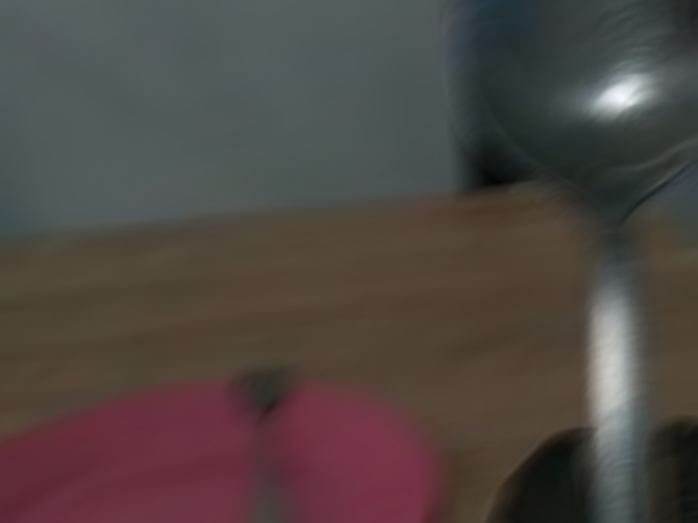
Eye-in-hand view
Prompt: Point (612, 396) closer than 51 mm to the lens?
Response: nope

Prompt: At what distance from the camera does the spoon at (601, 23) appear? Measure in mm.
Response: about 122 mm

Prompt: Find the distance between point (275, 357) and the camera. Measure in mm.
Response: about 528 mm

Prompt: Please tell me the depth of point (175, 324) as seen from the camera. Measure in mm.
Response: about 588 mm

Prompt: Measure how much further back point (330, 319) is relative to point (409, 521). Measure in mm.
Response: about 226 mm

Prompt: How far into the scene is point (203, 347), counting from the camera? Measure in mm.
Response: about 551 mm

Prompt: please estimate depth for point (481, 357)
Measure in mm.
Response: about 499 mm

